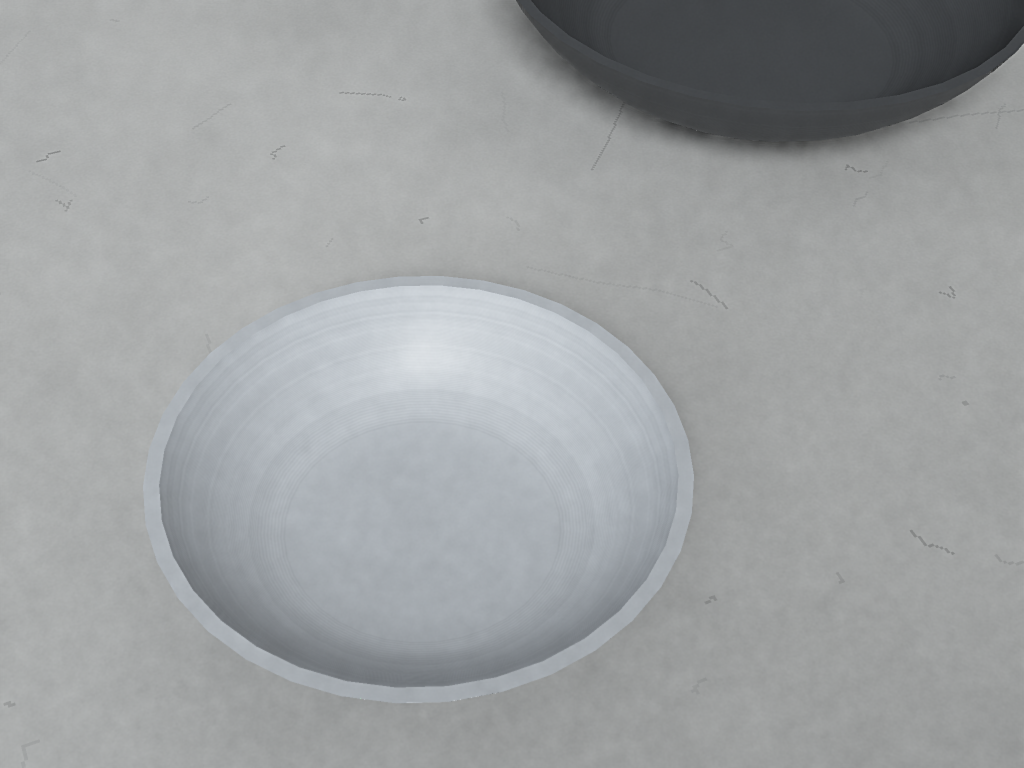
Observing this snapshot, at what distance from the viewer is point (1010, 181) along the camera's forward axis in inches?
15.09

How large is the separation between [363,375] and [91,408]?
6.1 centimetres

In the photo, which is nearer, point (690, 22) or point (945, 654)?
point (945, 654)

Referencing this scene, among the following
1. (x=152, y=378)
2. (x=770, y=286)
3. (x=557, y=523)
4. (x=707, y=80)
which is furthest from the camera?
(x=707, y=80)

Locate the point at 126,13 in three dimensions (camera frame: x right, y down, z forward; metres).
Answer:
(-0.112, -0.108, 0.426)

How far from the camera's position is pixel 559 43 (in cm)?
36.3

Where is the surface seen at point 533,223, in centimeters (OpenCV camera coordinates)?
(0.5, -4.0, 36.7)

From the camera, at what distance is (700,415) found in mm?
325

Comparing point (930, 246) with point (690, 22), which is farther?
point (690, 22)

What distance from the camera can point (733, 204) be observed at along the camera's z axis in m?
0.374

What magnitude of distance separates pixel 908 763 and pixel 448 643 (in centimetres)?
8.8

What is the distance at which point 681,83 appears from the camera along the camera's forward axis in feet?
1.320

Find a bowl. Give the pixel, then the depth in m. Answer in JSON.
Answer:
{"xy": [418, 489], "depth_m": 0.304}

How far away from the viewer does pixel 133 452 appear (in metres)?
0.314

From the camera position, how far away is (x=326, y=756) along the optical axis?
0.266m

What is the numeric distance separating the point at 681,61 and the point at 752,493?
0.493 feet

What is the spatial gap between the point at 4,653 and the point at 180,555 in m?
0.042

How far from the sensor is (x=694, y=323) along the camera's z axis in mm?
345
